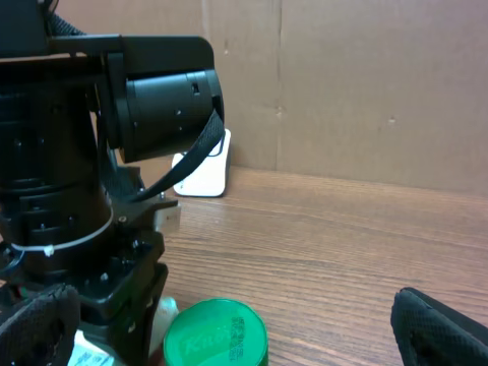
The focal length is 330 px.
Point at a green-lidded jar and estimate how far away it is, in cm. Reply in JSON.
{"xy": [217, 337], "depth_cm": 20.6}
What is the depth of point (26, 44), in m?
0.129
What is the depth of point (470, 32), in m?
0.457
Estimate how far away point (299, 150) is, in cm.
62.3
